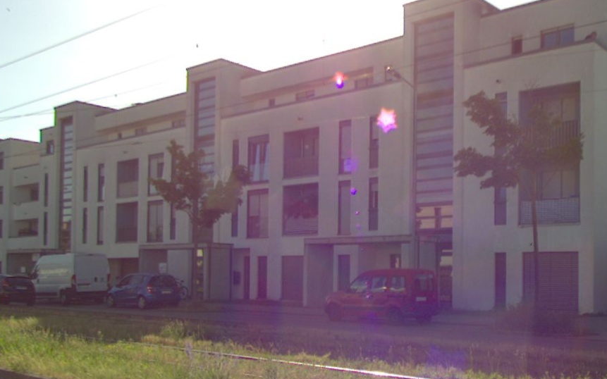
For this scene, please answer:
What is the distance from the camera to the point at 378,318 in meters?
21.7

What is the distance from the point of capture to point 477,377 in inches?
390

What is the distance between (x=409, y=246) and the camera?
3030cm

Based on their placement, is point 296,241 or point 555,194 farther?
point 296,241

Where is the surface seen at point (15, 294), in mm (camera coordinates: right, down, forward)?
(-12745, 4586, 32039)

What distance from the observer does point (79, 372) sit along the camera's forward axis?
8.78m

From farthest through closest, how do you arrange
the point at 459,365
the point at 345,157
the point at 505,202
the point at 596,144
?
the point at 345,157, the point at 505,202, the point at 596,144, the point at 459,365

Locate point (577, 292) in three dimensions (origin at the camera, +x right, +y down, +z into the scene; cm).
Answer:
(1010, 366, 2497)

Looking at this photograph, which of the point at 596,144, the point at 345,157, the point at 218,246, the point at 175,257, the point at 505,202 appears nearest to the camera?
the point at 596,144

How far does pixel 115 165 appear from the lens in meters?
47.2

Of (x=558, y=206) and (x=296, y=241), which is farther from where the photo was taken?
(x=296, y=241)

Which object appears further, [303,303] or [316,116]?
[316,116]

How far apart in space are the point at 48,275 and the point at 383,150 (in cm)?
1780

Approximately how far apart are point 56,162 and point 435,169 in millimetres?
32564

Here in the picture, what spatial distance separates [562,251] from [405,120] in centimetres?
920

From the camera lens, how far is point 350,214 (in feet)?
108

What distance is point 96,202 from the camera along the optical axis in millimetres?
48575

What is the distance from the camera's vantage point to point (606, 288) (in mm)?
25325

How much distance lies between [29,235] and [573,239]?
1942 inches

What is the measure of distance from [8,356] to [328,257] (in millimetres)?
21531

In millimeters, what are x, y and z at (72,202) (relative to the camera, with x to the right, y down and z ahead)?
(-15962, 960, 50477)

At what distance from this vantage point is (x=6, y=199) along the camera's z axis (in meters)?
60.8

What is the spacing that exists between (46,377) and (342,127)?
85.0 ft
